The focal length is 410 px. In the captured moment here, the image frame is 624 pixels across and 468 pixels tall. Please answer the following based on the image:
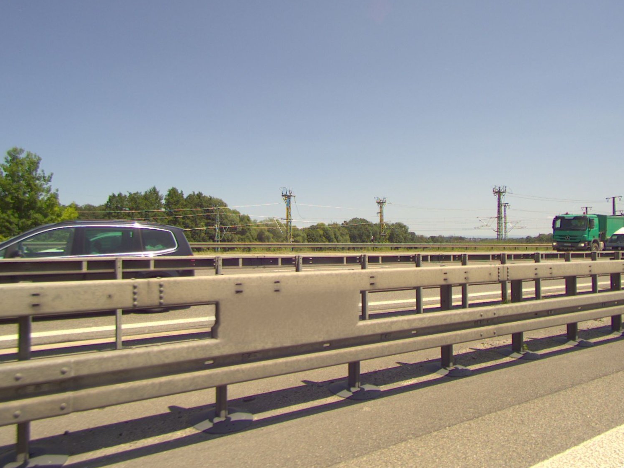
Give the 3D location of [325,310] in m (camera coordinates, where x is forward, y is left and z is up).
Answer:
(8.10, -0.26, -1.44)

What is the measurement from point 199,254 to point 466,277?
3.49m

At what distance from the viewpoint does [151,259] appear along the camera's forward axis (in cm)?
550

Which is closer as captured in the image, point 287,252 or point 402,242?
point 287,252

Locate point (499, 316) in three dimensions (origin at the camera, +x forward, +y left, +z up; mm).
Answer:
(4744, -2093, -894)

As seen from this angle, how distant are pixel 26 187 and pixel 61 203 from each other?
2300 millimetres

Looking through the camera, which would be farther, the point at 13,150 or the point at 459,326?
the point at 13,150

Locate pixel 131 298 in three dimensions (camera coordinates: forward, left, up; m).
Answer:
(2.71, 1.21, -0.42)

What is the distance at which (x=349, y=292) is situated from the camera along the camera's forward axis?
3961mm

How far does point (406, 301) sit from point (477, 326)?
16.7 ft

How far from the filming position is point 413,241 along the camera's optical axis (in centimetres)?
3796

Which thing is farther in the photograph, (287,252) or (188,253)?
(287,252)

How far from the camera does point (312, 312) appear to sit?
7855mm

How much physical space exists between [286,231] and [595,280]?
4775 centimetres

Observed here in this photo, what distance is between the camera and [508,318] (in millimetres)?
4736

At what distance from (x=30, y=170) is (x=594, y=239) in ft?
135

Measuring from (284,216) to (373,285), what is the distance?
187 ft

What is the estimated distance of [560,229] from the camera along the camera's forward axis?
3434cm

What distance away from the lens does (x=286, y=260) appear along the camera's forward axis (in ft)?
21.9

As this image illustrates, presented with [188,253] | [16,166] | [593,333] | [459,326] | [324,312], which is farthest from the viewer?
[16,166]

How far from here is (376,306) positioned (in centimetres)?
882

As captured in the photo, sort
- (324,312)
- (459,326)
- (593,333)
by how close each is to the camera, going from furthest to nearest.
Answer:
(324,312), (593,333), (459,326)

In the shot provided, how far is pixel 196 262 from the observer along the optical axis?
18.9 ft
